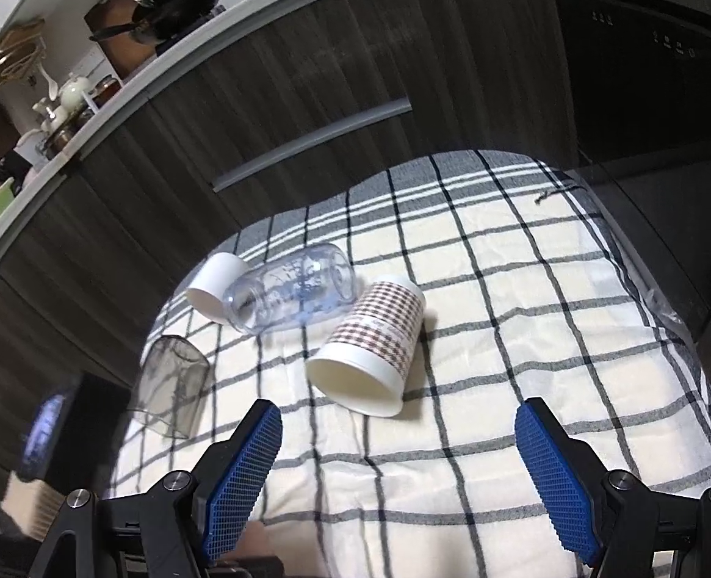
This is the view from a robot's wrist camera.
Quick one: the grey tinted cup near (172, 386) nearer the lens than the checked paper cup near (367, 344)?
nope
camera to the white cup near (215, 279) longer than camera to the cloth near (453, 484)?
yep
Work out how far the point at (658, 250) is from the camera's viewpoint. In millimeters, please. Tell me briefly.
Looks like 561 mm.
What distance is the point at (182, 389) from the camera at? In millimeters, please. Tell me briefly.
About 342 mm from the camera.
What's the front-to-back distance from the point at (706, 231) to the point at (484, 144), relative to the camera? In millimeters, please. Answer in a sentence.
The gap is 512 mm.
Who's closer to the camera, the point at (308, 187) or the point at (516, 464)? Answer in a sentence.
Pretty sure it's the point at (516, 464).
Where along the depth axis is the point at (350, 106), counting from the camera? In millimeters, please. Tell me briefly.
Roughly 835 mm.
